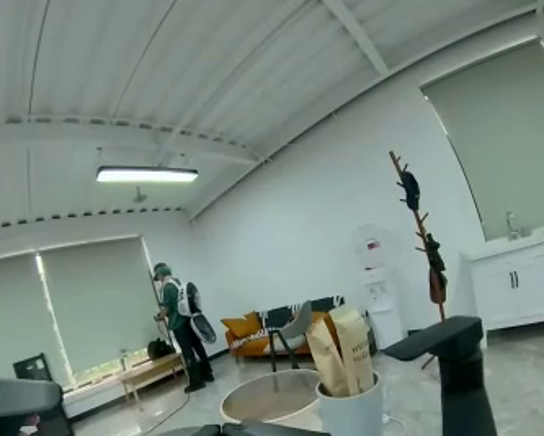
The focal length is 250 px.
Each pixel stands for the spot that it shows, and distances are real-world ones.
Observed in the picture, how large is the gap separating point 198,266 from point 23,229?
9.845 ft

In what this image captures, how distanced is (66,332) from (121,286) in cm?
112.4

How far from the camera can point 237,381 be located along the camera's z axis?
97.72 inches

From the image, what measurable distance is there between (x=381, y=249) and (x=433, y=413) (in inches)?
66.23

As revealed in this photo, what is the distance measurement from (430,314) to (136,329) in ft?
13.243

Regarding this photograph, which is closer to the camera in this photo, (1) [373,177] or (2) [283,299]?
(1) [373,177]

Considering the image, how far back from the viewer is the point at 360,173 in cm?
298.0

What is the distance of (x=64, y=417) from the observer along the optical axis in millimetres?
1468

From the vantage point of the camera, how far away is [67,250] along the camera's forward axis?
9.684 feet

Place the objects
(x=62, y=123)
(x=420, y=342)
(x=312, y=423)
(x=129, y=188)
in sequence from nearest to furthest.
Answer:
(x=420, y=342) → (x=312, y=423) → (x=62, y=123) → (x=129, y=188)

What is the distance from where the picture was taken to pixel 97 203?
3115 millimetres

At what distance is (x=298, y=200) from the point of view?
3.444 meters

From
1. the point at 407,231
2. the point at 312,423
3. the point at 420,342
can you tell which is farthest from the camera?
the point at 407,231

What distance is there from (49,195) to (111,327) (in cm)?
210.6

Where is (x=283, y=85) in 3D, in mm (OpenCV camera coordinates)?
(150, -1411, 2695)

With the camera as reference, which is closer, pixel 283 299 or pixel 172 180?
pixel 172 180

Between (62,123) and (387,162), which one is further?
(387,162)

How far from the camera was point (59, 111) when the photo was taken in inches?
65.25

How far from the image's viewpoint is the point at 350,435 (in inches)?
8.37

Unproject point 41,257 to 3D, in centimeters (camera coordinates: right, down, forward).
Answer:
(-325.9, 31.2, 262.3)

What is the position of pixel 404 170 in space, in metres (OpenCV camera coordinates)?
(1.023, -0.407, 1.952)

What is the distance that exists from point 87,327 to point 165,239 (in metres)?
2.038

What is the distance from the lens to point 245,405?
3.831 feet
